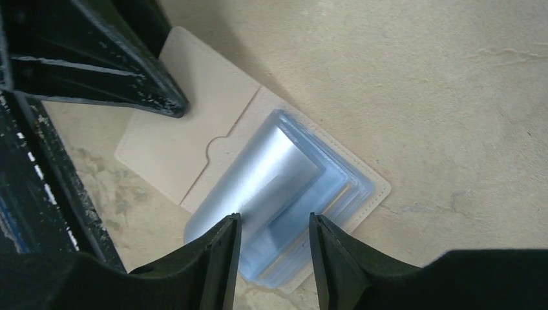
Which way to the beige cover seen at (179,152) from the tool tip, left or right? Left
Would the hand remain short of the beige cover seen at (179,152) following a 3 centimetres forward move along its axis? Yes
